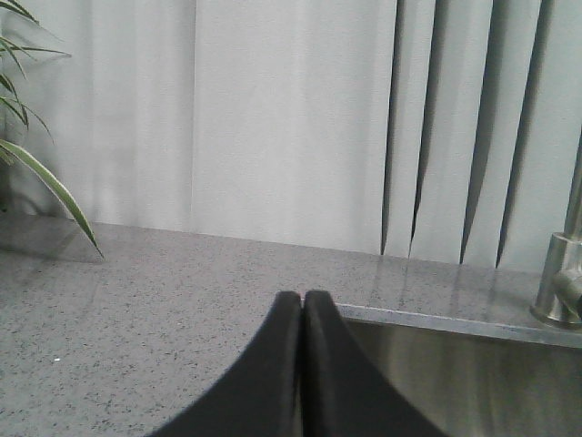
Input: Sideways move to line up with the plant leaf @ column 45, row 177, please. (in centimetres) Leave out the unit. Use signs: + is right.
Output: -23.9
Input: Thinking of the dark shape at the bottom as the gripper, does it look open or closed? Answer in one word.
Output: Closed
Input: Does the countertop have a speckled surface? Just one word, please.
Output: Yes
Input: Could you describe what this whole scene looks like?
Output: A speckled grey countertop stretches across the view in front of a plain, pale vertical backdrop with some folds in it. Long green leaves hang in from the left, and a shiny metal object stands at the right edge. A dark shape, probably part of the gripper, pokes up from the bottom of the picture.
